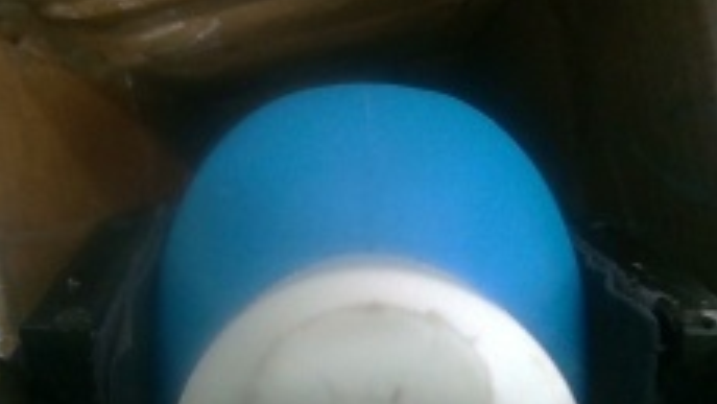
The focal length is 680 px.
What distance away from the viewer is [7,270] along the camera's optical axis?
0.269 feet

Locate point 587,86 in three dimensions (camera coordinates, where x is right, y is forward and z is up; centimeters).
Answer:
(4.0, 12.5, 2.1)

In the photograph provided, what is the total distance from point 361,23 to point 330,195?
9.8 cm

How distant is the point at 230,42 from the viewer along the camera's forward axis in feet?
0.525

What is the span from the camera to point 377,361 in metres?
0.061

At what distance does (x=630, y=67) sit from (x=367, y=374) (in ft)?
0.238

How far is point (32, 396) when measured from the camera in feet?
0.224

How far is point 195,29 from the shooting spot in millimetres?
149

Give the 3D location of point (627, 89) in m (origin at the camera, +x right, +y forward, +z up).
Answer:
(0.041, 0.111, 0.018)

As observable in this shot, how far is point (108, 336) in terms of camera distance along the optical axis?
0.233ft

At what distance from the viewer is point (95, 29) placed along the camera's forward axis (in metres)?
0.130

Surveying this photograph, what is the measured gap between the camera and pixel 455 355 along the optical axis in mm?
62

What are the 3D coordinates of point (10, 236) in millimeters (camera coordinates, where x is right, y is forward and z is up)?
(-46, 85, -5)

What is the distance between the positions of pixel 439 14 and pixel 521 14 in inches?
0.92

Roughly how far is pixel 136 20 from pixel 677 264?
105 mm

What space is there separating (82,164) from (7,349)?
0.136 ft

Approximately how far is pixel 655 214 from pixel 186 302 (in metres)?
0.058

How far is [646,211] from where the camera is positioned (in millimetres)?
89

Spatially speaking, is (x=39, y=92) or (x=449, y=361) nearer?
(x=449, y=361)
